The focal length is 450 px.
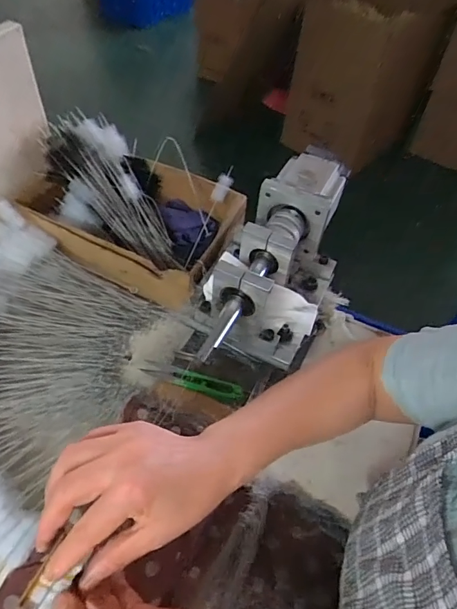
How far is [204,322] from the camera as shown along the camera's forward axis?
52.4 centimetres

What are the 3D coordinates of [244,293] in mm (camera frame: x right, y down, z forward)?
(17, -11, 458)

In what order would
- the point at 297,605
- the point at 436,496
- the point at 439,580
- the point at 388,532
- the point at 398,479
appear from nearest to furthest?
the point at 439,580 → the point at 436,496 → the point at 388,532 → the point at 398,479 → the point at 297,605

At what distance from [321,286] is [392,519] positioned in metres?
0.326

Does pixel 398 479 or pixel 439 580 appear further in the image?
pixel 398 479

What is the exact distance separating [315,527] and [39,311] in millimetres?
405

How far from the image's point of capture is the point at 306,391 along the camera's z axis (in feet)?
1.296

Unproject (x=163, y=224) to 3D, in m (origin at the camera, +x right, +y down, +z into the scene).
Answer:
(-0.097, -0.117, 0.664)

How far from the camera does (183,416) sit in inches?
18.81

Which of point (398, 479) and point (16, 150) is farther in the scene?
point (16, 150)

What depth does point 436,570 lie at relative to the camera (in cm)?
24.8

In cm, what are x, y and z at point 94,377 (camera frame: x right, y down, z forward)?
(-16.2, 8.8, 54.2)

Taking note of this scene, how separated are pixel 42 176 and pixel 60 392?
1.065ft

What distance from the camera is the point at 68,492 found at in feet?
0.960

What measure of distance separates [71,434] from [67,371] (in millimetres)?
76

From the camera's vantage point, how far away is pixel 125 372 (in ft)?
1.854

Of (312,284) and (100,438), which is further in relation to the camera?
(312,284)

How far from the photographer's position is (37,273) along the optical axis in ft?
1.914

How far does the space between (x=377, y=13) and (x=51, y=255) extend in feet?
5.842

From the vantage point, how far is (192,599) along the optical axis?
16.41 inches

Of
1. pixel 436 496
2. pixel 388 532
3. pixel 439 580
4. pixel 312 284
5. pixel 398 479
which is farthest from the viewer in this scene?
pixel 312 284

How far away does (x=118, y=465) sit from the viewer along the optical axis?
0.291 metres
